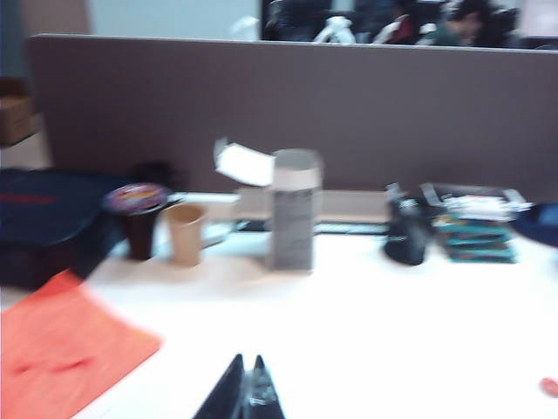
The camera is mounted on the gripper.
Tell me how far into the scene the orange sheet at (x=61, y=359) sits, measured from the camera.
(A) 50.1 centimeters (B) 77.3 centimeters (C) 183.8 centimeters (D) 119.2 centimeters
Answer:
(A)
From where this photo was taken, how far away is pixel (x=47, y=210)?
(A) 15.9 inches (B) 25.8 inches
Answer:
(B)
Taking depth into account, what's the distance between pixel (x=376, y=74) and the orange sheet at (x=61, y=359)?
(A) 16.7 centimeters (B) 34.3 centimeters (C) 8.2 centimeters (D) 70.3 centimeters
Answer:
(D)
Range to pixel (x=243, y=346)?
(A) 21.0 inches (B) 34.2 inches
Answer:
(A)
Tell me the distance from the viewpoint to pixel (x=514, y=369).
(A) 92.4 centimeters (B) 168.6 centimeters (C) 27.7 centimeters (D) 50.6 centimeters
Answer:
(D)
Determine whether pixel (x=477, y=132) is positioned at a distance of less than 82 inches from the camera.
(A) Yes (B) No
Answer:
(A)
